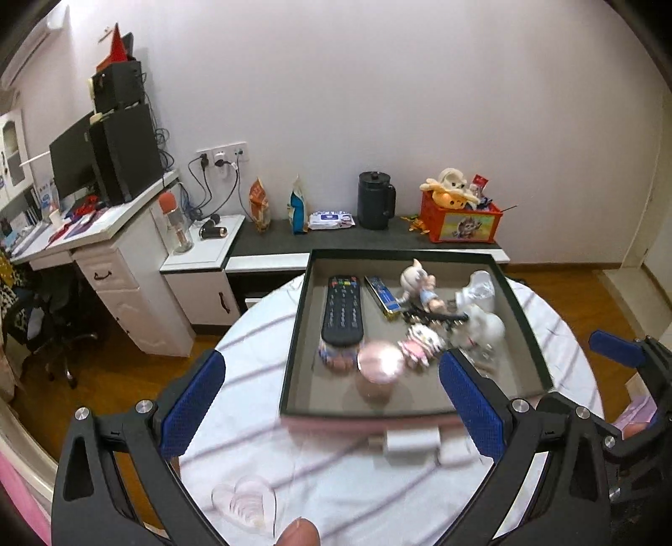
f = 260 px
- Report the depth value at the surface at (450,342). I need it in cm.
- Somewhere near 28.3 cm.
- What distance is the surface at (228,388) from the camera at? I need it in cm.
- Close to 26.2 cm.
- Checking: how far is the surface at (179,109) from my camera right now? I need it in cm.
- The surface at (179,109) sits about 82.3 cm away.
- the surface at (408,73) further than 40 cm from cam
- Yes
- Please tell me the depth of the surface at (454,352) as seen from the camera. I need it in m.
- That's 0.099 m.
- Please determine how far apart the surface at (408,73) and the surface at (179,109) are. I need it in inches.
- roughly 38.7 in
